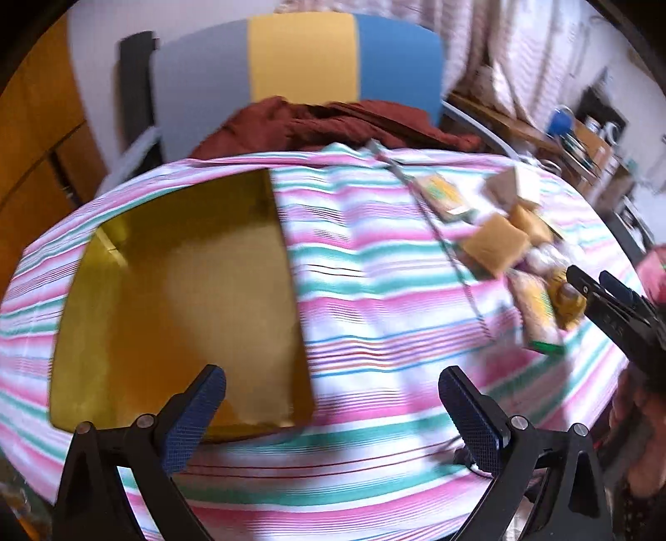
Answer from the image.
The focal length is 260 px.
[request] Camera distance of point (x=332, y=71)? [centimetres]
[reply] 64.8
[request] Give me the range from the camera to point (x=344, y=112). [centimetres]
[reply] 48.3
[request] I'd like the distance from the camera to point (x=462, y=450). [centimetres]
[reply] 15.8
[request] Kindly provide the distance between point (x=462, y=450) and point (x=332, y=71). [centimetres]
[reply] 102.7
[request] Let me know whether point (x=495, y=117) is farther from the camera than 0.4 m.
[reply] Yes.
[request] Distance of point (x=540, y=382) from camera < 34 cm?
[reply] Yes.
